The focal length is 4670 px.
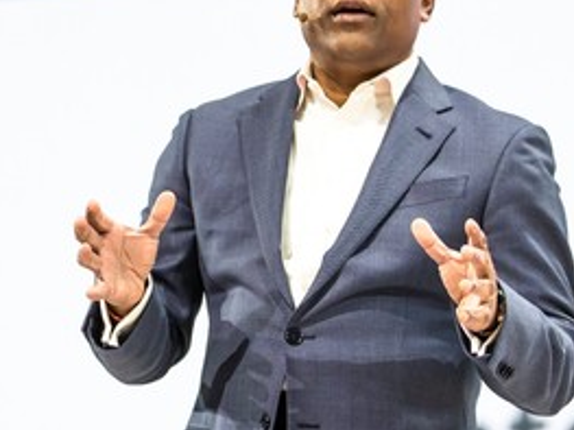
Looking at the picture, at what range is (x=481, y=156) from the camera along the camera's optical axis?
18.0 feet

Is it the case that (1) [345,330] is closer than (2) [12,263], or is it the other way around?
(1) [345,330]

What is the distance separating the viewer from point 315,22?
5.44 meters

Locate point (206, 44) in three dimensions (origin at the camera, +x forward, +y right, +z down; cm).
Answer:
(1250, -22, -46)

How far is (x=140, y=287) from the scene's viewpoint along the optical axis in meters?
5.38

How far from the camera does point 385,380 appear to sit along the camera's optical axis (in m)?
5.29

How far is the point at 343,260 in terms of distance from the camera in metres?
5.31

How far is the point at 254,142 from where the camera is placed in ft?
18.4

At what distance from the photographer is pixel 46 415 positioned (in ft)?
41.1

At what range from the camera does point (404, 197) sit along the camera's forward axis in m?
5.38

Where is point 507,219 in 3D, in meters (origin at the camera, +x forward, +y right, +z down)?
(5.42, 0.26, 0.01)

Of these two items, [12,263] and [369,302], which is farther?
[12,263]

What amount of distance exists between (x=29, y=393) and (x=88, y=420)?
24cm

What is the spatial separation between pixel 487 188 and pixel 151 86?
7161 millimetres

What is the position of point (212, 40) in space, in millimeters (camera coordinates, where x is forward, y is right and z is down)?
(12490, -199, -467)

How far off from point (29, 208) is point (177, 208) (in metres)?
6.99

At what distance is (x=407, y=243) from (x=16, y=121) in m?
7.58

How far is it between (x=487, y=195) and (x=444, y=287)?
18cm

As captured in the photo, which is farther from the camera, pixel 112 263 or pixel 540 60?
pixel 540 60

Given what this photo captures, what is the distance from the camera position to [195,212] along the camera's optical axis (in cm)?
566

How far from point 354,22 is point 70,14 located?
24.8ft
